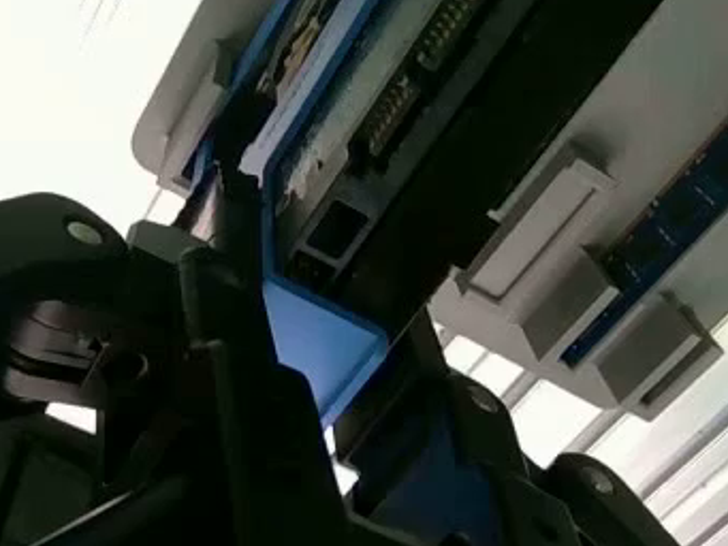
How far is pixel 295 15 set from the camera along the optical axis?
0.191m

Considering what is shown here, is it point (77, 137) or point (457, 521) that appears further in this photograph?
point (77, 137)

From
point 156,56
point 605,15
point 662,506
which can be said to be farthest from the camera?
point 662,506

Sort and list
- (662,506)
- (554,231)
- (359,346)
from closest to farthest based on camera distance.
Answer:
(359,346)
(554,231)
(662,506)

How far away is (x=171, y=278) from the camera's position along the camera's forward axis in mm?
114

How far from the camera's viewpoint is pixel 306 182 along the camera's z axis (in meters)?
0.127

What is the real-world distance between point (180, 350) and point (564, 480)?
0.057 m

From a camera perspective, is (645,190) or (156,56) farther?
(645,190)

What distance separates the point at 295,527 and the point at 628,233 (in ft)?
0.789

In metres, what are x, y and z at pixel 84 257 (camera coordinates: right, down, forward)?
(-0.034, -0.002, 0.100)

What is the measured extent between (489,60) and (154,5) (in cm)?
17.3

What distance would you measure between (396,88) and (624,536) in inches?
2.59

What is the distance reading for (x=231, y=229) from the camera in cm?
12.8

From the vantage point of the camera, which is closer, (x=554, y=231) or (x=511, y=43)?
(x=511, y=43)

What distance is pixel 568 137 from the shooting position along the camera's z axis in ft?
0.904

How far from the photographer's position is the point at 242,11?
0.250m

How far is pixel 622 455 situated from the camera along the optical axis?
356 mm

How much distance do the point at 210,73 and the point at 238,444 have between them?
0.614ft

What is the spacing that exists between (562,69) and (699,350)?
8.55 inches

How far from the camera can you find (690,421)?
35.1 cm

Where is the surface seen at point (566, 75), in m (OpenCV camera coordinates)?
(0.024, -0.023, 0.105)

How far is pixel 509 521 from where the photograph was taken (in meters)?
0.095

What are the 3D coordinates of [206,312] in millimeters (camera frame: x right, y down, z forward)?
(-20, 5, 103)
